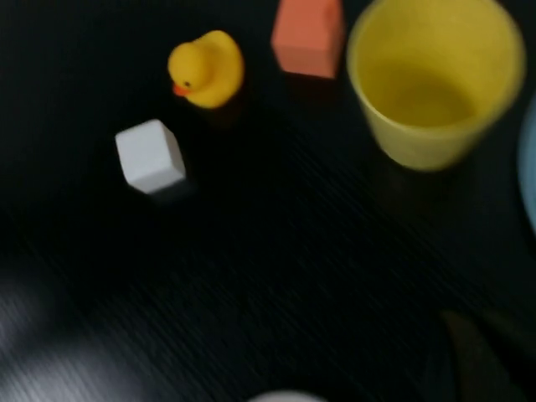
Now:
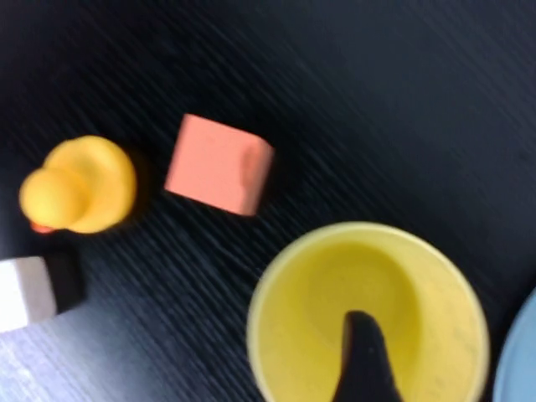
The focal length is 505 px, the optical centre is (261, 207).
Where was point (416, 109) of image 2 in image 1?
out of view
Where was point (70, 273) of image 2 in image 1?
[197, 146]
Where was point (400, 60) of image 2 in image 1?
out of view
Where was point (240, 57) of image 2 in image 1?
out of view
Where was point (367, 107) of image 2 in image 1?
out of view
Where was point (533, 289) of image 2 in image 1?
out of view
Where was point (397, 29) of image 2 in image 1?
out of view
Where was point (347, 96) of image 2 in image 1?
out of view
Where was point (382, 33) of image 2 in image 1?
out of view
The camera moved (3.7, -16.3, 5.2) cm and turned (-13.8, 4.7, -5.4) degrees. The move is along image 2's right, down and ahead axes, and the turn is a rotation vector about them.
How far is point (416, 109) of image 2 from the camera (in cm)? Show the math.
Same point in image 1: out of view, so can't triangulate
Depth by eye ≈ 24.6 cm
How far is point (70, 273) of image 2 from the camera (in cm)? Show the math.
Same point in image 1: (197, 146)
Lens distortion: small
Without the rotation = (197, 146) rotated by (13.8, -4.7, 5.4) degrees = (161, 6)
Disparity in y = 6 − 273 = -267 px
Pixels from centre = 6 − 207 = -201 px
Depth = (focal length × move down − pixels from centre × move ahead) ÷ disparity = (505 × (-16.3) − (-201) × 5.2) ÷ (-267) = (-8231.5 − (-1045.2)) ÷ (-267) = -7186.3 ÷ (-267) = 26.9 cm
